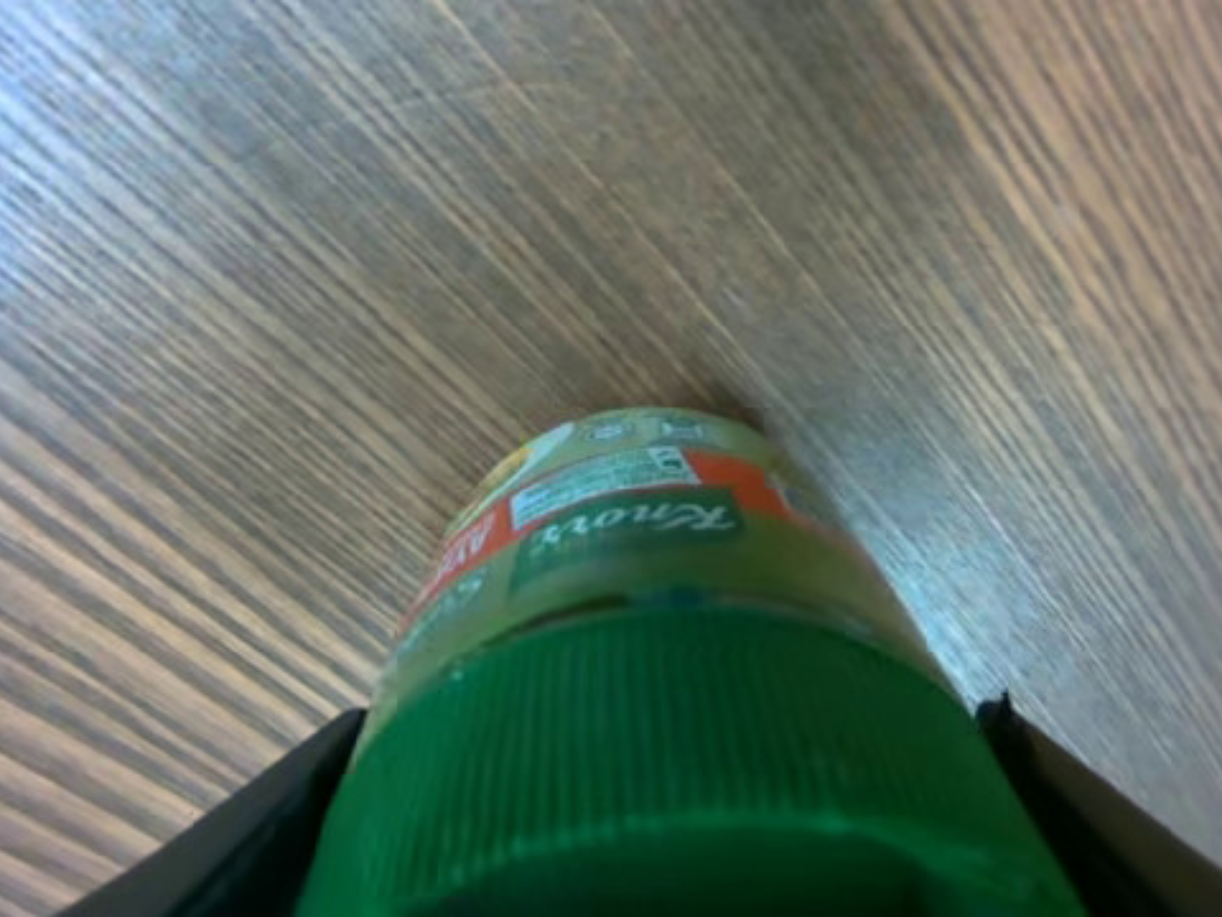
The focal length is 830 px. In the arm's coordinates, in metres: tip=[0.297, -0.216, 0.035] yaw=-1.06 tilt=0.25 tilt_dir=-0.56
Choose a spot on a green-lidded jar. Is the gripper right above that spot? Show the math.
Green-lidded jar: pixel (668, 737)
Where the gripper would land: (617, 568)
Offset right in the picture ~ -0.006 m, after correcting for the viewing angle (in raw pixels, the point is right of the landing spot)
Offset up in the picture ~ 0.024 m, after correcting for the viewing angle (in raw pixels, the point is below the landing spot)
Picture right, in the arm's axes = (cos(yaw), sin(yaw)) = (cos(-1.06), sin(-1.06)) = (0.489, -0.872)
Picture up, in the arm's axes = (-sin(yaw), cos(yaw)) = (0.872, 0.489)
Move = offset right * picture right + offset up * picture up = -0.006 * (0.489, -0.872) + 0.024 * (0.872, 0.489) = (0.018, 0.017) m
Target = tip + move = (0.297, -0.216) + (0.018, 0.017) = (0.315, -0.199) m
Distance to move = sqrt(0.018**2 + 0.017**2) = 0.025 m
Lined up (within 0.02 m)? 0.025 >= 0.02, so no
